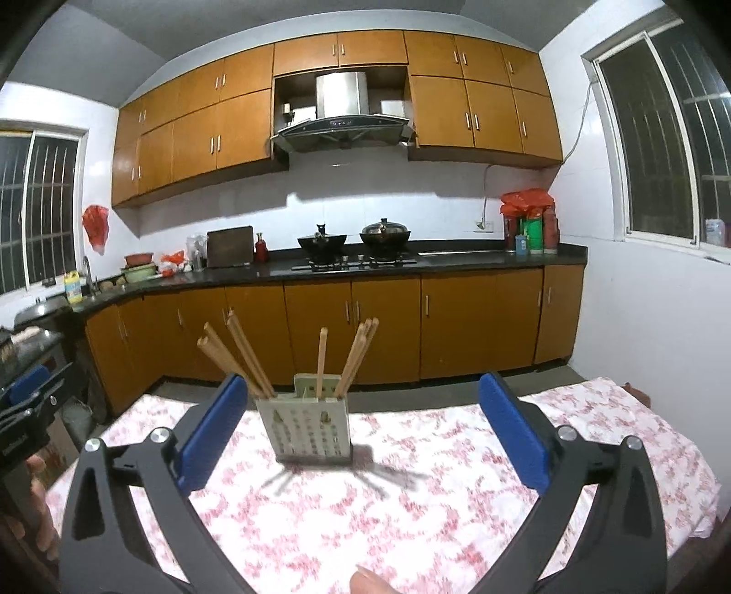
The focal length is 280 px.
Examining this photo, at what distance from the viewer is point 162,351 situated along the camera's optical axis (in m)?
1.65

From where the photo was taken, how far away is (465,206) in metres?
1.92

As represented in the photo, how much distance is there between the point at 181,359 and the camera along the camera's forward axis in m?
1.66

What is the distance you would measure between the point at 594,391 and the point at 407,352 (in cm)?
117.1

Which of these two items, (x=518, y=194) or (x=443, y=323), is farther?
(x=518, y=194)

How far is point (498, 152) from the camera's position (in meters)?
1.52

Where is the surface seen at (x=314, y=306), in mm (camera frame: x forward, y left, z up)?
(1535, 270, -47)

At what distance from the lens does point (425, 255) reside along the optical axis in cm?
183.7

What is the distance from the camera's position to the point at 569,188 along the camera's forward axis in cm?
147.4

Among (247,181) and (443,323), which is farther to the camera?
(247,181)

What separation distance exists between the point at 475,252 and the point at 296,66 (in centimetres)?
181.9

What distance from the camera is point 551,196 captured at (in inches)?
67.66

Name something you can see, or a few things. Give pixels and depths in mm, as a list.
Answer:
- perforated holder (313, 427): 372 mm
- floral tablecloth (411, 503): 312 mm

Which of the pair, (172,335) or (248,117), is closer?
(248,117)

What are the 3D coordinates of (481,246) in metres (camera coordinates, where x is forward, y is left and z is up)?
(1.974, -0.895, 0.389)

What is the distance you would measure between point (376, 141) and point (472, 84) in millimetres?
812

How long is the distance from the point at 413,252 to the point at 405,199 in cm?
39.4

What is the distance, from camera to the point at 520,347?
62.07 inches
